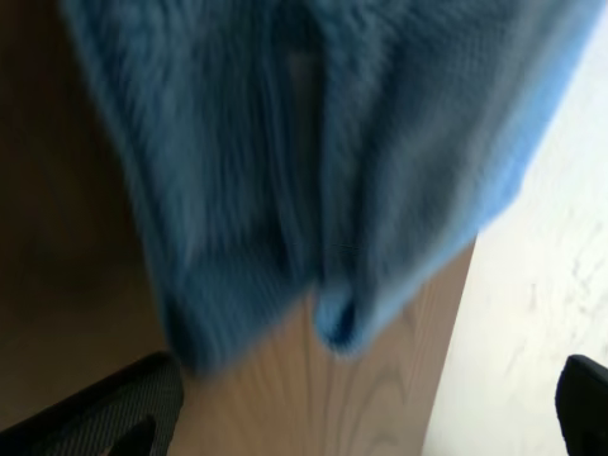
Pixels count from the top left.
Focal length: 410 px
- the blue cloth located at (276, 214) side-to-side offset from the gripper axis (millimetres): left: 21
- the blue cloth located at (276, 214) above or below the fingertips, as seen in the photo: above
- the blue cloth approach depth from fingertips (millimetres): 23
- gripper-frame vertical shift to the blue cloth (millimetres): up: 30
